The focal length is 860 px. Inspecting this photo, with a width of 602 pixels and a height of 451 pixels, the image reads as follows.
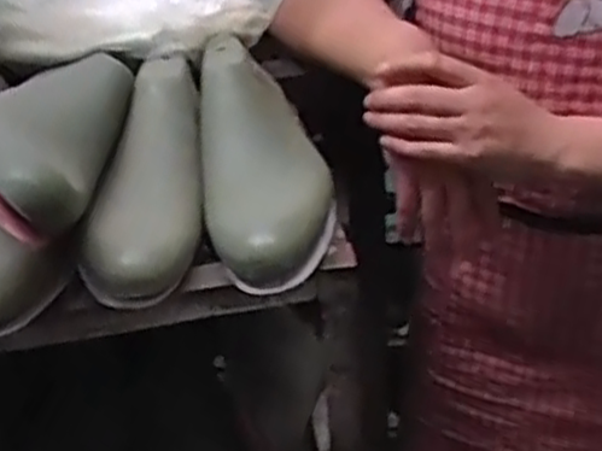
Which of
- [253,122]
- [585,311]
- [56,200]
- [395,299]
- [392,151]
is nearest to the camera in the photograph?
[56,200]

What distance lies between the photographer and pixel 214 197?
23.85 inches

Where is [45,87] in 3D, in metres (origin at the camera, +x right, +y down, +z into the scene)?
(-0.168, -0.091, 0.558)

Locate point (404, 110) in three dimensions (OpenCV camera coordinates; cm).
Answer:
(8.3, -9.2, 68.9)

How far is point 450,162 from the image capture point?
0.691 meters

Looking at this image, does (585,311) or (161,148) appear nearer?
(161,148)

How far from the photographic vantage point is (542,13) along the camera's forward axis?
0.729 metres

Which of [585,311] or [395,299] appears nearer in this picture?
[585,311]

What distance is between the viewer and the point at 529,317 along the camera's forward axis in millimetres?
869

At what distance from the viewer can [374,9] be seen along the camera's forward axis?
29.35 inches

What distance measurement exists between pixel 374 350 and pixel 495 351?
0.139m

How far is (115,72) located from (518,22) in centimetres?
34.6

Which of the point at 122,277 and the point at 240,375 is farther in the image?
the point at 240,375

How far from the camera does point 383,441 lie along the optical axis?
1030mm

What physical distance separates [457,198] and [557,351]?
251 mm

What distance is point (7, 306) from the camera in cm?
52.7

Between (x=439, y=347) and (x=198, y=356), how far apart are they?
319mm

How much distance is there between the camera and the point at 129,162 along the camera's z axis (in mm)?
589

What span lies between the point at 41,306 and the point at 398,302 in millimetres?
485

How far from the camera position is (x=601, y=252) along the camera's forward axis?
31.68 inches

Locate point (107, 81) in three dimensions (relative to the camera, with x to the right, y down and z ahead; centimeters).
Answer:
(-14.1, -10.5, 62.3)

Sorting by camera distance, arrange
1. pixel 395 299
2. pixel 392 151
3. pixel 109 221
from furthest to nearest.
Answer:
1. pixel 395 299
2. pixel 392 151
3. pixel 109 221

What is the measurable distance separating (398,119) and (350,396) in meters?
0.221
